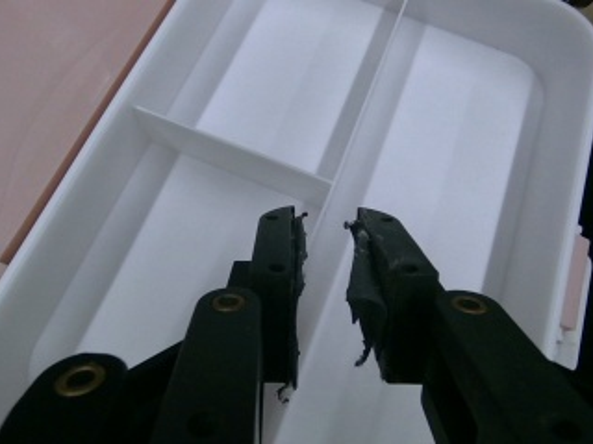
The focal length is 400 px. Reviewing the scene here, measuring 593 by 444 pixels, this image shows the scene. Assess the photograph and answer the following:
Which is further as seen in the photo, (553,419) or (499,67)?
(499,67)

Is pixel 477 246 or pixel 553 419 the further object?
pixel 477 246

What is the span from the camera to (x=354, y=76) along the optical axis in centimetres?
18.6

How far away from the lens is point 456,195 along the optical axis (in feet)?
0.575

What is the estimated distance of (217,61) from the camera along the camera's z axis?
0.183 metres

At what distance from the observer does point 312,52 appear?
0.189 meters

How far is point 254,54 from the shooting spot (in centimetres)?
18.6

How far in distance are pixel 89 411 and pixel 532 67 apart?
0.215 meters

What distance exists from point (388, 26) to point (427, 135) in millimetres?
59

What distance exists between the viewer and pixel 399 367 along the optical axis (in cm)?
7.9

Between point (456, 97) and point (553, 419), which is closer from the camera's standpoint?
point (553, 419)

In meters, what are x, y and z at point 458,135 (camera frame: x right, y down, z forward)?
(0.074, -0.039, 0.183)

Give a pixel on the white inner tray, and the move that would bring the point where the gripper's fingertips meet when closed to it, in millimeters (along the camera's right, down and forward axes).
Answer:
(492, 167), offset (79, -32, 66)

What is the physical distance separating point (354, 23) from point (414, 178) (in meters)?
0.083

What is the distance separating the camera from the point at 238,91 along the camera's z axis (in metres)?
0.180

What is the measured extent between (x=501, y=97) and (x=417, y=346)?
156 millimetres

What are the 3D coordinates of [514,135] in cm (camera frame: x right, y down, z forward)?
(9.9, -3.9, 18.3)

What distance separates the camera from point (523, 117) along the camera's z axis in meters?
0.185
